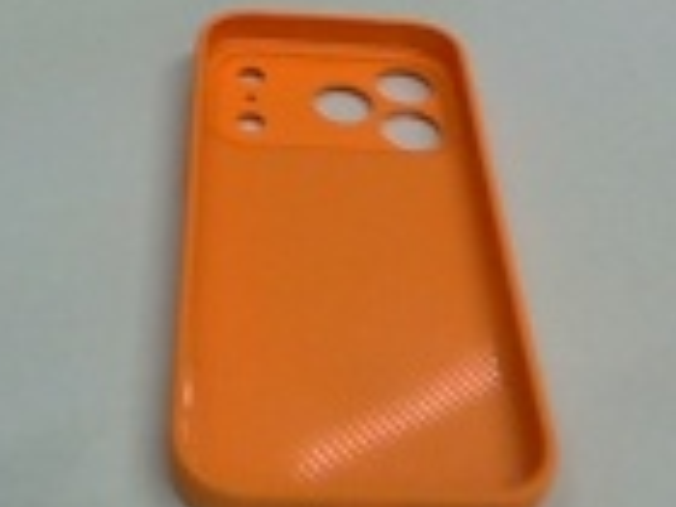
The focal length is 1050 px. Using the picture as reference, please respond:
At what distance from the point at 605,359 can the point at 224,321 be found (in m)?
0.086

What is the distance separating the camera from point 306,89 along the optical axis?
0.967ft

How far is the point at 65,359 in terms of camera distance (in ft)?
0.730

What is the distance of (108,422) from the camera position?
213 millimetres

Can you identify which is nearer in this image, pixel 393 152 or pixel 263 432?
pixel 263 432

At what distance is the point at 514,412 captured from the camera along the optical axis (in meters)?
0.228

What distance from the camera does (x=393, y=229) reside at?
261 millimetres

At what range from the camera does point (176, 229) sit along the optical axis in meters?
0.253

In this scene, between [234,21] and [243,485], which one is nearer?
[243,485]

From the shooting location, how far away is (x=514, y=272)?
0.248 metres

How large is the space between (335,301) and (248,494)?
0.057m

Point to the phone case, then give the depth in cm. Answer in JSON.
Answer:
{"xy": [354, 282], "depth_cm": 24.6}

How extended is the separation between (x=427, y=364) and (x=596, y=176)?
85 millimetres

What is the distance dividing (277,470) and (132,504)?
29 millimetres

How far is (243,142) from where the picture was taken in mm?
275

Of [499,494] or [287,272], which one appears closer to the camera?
[499,494]

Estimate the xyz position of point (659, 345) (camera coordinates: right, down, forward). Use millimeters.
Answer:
(72, 20, 246)

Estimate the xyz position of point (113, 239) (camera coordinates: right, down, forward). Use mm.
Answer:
(-54, -4, 248)
